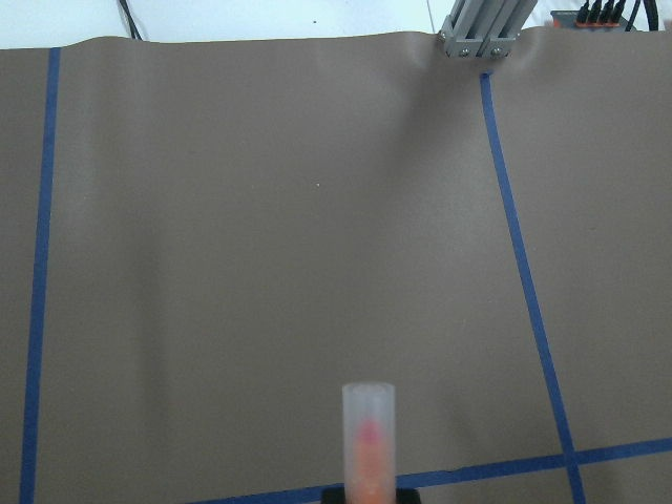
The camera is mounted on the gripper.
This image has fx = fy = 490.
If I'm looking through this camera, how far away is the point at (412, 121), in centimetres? Around 45.6cm.
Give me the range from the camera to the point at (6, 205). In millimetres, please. Its depth is about 399mm.
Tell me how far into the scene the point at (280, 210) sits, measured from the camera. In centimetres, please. It's roughly 41.9cm from the lens.
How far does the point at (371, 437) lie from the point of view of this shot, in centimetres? Around 14.2cm.
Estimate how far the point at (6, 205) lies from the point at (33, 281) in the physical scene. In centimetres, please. Around 7.1cm.
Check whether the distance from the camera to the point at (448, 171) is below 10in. no
